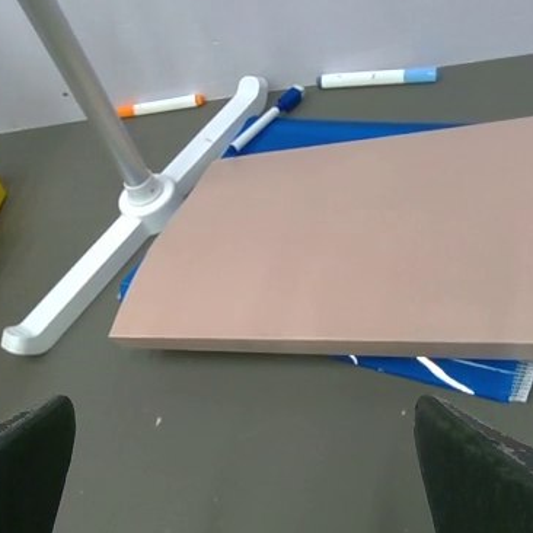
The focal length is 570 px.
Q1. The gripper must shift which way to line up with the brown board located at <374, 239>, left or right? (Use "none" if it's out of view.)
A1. right

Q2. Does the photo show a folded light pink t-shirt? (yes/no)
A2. no

